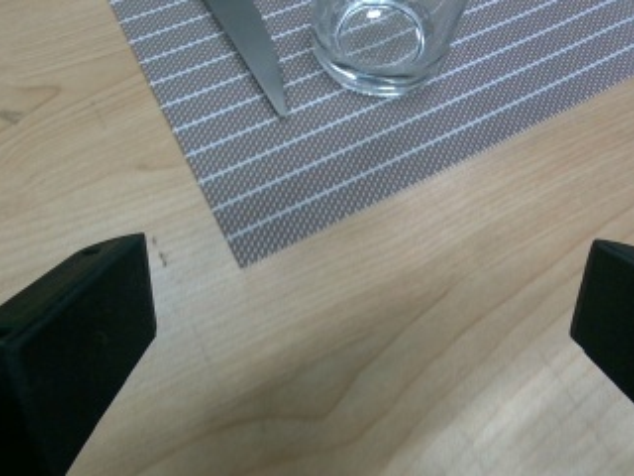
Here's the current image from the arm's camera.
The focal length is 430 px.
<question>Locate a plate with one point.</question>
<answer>I can't find the plate in this picture.</answer>
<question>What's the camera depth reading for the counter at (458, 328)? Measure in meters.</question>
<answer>The camera is 0.146 m from the counter at (458, 328).</answer>
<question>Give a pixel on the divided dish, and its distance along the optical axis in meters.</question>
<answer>This photo doesn't show any divided dish.</answer>
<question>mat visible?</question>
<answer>Yes.</answer>
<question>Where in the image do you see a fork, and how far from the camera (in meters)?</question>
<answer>There isn't a fork in this view.</answer>
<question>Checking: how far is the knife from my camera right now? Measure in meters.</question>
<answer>Close to 0.183 m.</answer>
